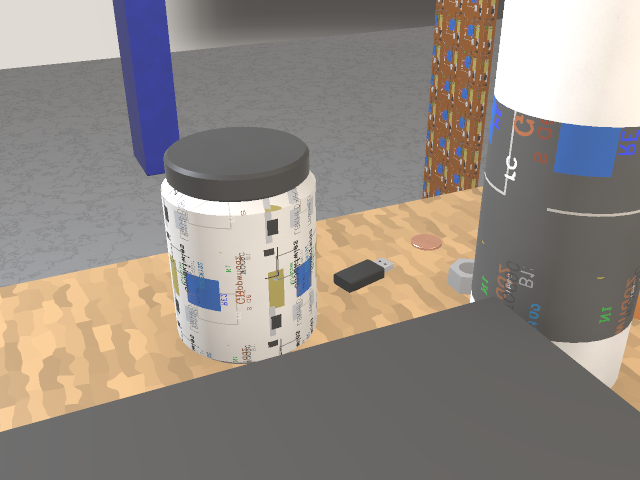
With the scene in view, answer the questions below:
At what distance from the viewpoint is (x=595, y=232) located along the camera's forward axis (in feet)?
1.058

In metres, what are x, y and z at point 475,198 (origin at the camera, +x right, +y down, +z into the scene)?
(0.138, -0.037, 0.607)

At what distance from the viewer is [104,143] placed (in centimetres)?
308.9

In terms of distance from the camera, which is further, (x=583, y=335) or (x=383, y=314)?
(x=383, y=314)

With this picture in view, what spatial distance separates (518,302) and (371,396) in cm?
10.6

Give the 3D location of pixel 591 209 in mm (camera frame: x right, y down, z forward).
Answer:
(125, -14, 317)

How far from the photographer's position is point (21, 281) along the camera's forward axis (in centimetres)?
203.4

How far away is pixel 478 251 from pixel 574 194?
73 millimetres

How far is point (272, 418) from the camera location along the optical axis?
28.2 centimetres

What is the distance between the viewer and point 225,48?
479.6 cm

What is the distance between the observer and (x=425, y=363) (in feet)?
1.028

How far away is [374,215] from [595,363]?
0.830 ft

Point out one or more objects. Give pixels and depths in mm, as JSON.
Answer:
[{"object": "plug", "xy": [362, 274], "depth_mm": 475}, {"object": "jar", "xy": [241, 242], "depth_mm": 358}]

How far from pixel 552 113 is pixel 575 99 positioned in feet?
0.038

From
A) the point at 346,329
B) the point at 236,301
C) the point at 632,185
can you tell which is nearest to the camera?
the point at 632,185

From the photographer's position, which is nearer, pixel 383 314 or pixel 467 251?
pixel 383 314

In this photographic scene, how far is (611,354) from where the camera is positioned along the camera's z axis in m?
0.364

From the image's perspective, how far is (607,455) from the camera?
263 mm
